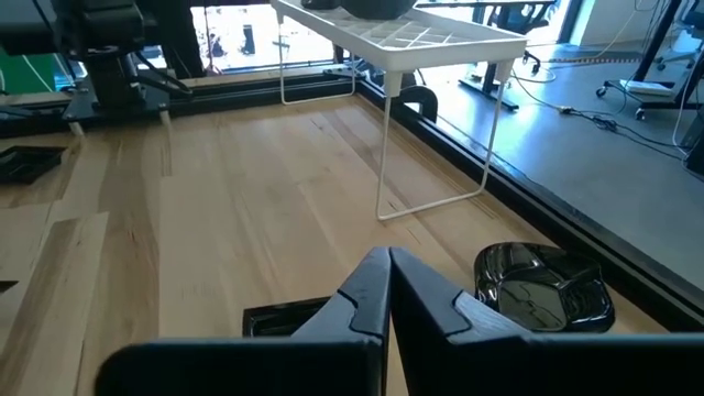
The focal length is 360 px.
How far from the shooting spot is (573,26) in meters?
4.042

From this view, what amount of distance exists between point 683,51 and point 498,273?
4.834 m

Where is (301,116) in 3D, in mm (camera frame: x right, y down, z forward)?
(-89, -128, 538)

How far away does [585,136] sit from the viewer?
259.9cm

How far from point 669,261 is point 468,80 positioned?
243.7cm

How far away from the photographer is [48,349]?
22.1cm

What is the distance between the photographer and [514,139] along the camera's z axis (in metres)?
2.530

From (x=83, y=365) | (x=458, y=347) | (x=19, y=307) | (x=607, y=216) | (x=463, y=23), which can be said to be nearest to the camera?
(x=458, y=347)

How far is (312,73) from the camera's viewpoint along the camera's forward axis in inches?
25.38

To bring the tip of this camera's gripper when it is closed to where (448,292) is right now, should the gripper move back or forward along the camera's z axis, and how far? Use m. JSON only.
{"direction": "back", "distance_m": 0.035}

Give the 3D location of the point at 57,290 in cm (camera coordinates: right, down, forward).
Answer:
(-22.2, 6.6, 25.8)

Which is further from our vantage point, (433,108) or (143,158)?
(433,108)

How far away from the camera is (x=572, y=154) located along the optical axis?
2.363 m

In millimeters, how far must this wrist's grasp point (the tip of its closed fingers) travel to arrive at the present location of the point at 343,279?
175

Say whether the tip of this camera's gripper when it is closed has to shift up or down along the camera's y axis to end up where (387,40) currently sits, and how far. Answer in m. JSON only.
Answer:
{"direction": "up", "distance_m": 0.154}

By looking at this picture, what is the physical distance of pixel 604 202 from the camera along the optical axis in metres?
1.907

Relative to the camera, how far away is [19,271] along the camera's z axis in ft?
0.893

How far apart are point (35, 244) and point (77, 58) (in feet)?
0.880

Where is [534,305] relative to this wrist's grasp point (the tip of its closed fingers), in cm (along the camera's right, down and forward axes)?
(10.8, 5.3, 13.3)

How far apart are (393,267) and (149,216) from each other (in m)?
0.320

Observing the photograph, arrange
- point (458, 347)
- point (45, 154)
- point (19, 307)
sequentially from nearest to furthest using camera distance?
point (458, 347)
point (19, 307)
point (45, 154)

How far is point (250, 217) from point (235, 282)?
0.263 ft

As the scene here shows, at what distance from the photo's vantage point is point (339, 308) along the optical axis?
66 mm

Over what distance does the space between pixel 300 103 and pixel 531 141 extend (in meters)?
2.358

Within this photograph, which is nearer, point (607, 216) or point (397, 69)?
point (397, 69)

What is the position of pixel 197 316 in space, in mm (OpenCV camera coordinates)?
(-113, 80, 245)

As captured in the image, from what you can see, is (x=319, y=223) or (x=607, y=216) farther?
(x=607, y=216)
